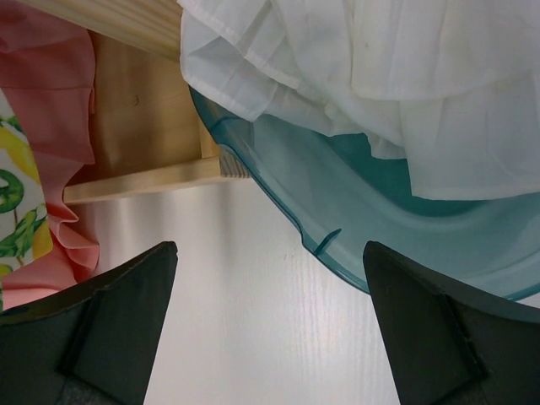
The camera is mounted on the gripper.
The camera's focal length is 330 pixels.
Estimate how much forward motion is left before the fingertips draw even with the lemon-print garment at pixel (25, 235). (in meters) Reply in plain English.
The along-axis distance from the fingertips to the lemon-print garment at pixel (25, 235) works out to 0.013 meters.
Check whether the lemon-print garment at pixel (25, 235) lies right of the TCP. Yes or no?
No
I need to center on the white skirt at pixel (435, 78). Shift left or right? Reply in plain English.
With the gripper as reference, the white skirt at pixel (435, 78) sits to the right.
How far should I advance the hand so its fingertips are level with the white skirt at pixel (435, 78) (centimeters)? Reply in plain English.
Along the gripper's pointing direction, the white skirt at pixel (435, 78) lies ahead of the fingertips by 9.0 centimeters.
